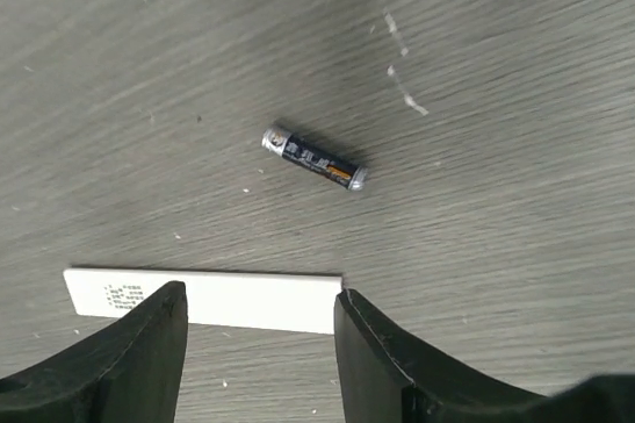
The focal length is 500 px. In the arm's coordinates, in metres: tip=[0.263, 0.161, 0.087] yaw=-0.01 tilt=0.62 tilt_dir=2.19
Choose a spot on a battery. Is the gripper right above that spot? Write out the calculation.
Battery: at (282, 141)
Spot straight below the gripper: (326, 219)
Gap right in the image ≈ -0.016 m
Gap up in the image ≈ 0.034 m
Image right, in the arm's axes = (cos(yaw), sin(yaw)) = (cos(-0.01), sin(-0.01)) = (1.000, -0.010)
Image up, in the arm's axes = (-sin(yaw), cos(yaw)) = (0.010, 1.000)
Move = gap right × image right + gap up × image up = -0.016 × (1.000, -0.010) + 0.034 × (0.010, 1.000) = (-0.016, 0.034) m
Target = tip + move = (0.263, 0.161) + (-0.016, 0.034) = (0.247, 0.195) m
Length of the move = √((-0.016)² + 0.034²) = 0.038 m
Lined up (within 0.02 m)? 0.038 ≥ 0.02, so no
